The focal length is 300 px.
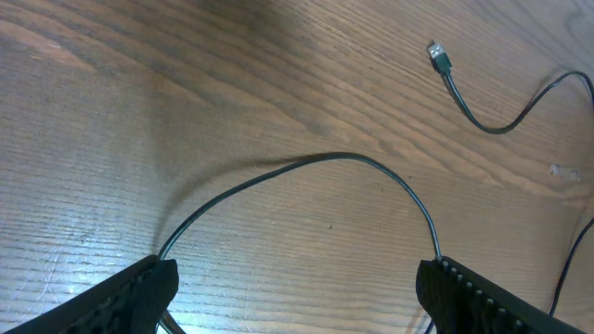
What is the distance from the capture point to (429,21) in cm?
32.2

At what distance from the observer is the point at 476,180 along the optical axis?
36.2cm

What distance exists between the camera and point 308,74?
26.5cm

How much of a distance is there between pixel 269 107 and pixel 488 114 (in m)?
0.283

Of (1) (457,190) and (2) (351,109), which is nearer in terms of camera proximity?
(2) (351,109)

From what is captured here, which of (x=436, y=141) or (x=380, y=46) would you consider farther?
(x=436, y=141)

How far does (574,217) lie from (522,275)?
0.145 m

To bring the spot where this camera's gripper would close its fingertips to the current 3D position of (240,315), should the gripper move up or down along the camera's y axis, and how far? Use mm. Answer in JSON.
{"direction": "down", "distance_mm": 88}

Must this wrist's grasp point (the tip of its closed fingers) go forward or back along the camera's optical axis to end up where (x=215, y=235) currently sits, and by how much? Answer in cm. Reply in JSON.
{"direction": "forward", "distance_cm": 14.1}

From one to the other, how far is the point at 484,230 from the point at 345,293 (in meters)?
0.209

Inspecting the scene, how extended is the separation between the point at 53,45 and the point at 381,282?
1.087 feet

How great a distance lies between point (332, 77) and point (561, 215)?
1.409ft

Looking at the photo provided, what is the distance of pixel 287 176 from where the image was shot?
0.259 m

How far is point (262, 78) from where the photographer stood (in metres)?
0.247

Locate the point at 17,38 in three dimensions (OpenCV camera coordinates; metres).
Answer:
(-0.172, -0.079, 0.182)

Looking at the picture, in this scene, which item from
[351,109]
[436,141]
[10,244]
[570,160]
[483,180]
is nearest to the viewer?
[10,244]

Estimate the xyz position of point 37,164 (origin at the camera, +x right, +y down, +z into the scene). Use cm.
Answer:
(-16.5, -0.2, 18.9)

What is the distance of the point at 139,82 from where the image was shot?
210 mm

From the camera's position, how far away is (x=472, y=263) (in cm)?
36.5

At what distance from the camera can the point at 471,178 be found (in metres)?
0.358

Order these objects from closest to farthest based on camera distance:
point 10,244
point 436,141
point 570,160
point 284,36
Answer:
point 10,244 → point 284,36 → point 436,141 → point 570,160

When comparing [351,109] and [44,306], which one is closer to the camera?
[44,306]

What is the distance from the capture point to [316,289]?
0.276 metres

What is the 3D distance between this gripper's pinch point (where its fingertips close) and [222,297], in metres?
0.172

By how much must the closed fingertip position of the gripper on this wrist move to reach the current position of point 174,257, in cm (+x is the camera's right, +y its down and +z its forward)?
(-9.2, 3.4, 12.9)

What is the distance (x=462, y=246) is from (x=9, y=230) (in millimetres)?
415

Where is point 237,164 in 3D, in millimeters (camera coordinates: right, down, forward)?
(-50, -2, 241)
